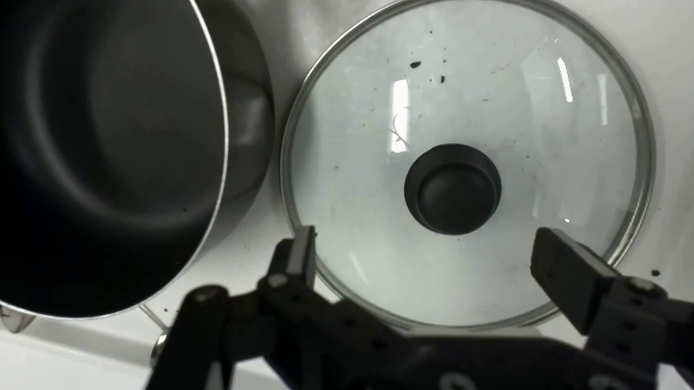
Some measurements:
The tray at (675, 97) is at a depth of 0.253m.
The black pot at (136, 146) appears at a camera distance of 0.331m.
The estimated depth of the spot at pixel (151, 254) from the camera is 0.317m.
